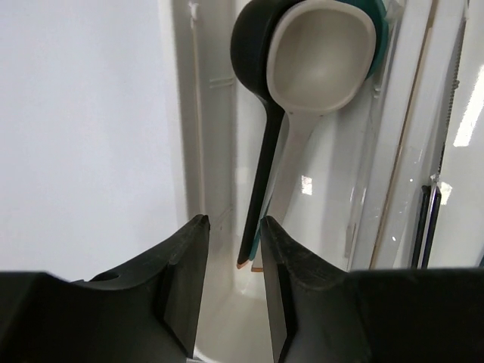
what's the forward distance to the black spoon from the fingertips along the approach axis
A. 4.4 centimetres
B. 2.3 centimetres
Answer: A
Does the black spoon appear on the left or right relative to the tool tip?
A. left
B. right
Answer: B
